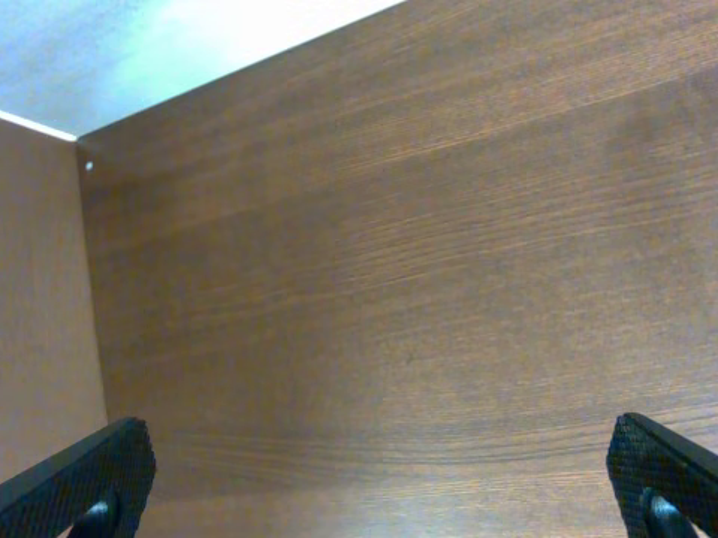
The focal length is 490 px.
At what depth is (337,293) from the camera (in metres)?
0.456

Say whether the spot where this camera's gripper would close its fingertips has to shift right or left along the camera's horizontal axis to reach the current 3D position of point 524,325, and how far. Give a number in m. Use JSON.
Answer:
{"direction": "right", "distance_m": 0.131}

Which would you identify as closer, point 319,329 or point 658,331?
point 658,331

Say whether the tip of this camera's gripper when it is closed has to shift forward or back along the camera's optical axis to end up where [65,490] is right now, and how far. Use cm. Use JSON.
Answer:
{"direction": "back", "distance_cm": 2.2}

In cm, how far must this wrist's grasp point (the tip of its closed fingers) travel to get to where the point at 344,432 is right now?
36.8

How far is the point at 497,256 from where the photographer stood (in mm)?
401

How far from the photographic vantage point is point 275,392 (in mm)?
475

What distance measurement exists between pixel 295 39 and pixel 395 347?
31.5 centimetres

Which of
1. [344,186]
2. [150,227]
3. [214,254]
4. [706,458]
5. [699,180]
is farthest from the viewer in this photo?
[150,227]

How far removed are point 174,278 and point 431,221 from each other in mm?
287

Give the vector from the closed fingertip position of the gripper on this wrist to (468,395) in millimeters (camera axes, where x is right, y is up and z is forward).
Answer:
(89, -72, 308)

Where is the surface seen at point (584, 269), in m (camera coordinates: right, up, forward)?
(0.178, -0.001, 0.375)

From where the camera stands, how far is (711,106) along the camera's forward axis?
0.347 m

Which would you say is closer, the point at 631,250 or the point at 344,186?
the point at 631,250

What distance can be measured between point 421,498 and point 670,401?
214mm

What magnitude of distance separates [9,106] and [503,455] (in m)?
0.590

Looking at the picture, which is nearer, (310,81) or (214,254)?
(310,81)

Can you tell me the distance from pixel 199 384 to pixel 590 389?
373 mm

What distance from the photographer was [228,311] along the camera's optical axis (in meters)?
0.502

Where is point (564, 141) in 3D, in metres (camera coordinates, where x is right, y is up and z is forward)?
(0.168, 0.104, 0.386)

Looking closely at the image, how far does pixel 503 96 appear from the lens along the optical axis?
407 mm

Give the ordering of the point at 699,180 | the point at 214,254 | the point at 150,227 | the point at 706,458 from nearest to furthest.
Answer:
the point at 706,458
the point at 699,180
the point at 214,254
the point at 150,227

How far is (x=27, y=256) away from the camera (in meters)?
0.524

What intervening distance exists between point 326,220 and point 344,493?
25.2cm

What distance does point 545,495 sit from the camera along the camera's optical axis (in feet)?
1.231

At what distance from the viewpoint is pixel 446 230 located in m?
0.419

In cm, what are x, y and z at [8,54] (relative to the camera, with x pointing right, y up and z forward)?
(-31.0, 19.0, 44.2)
